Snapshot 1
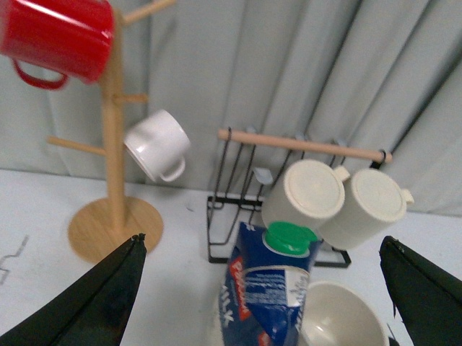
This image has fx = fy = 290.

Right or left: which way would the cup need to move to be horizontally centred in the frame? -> right
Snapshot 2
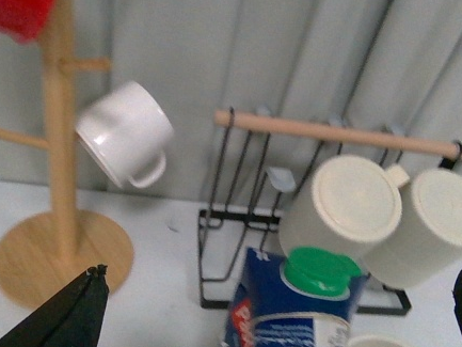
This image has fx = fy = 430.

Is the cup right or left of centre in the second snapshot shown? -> left
